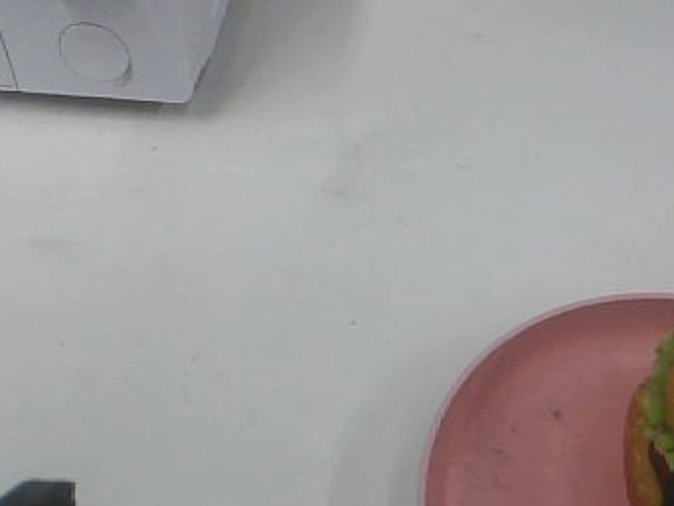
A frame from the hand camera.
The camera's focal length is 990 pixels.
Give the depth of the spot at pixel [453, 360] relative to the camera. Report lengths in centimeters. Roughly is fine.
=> 43 centimeters
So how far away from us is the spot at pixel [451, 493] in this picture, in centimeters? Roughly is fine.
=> 38 centimeters
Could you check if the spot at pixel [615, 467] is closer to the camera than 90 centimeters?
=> yes
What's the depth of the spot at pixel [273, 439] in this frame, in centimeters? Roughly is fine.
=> 41 centimeters
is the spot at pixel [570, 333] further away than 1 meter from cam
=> no
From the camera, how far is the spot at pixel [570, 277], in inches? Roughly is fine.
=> 18 inches
